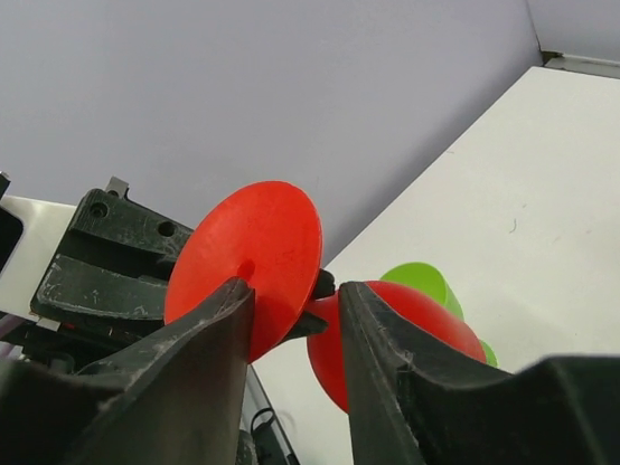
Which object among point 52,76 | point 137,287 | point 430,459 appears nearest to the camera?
point 430,459

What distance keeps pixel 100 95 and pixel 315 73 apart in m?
0.287

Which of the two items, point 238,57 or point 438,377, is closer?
point 438,377

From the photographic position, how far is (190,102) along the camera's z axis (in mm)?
571

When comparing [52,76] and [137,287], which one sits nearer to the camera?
[137,287]

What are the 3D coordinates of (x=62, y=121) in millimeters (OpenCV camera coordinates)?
(-297, -134, 518)

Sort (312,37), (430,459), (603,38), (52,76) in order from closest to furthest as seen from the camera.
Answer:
(430,459), (52,76), (312,37), (603,38)

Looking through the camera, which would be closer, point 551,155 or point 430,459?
point 430,459

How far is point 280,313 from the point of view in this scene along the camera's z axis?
14.1cm

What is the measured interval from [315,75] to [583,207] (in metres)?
0.395

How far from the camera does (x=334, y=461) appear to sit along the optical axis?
0.541 meters

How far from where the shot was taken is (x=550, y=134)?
2.138 feet

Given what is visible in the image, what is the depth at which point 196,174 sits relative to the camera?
24.42 inches

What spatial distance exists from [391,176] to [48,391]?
764 millimetres

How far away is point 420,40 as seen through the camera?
0.674m

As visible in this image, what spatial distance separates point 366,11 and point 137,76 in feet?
1.071

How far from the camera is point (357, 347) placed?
10.9cm

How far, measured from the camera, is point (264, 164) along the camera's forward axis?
660mm

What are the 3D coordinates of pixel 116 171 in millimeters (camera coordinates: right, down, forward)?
(-254, -80, 571)

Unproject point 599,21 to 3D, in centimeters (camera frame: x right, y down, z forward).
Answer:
(42.8, -31.2, 64.8)

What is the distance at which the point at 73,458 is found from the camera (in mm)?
40

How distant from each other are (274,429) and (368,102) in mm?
505

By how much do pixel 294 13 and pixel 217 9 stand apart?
4.06 inches
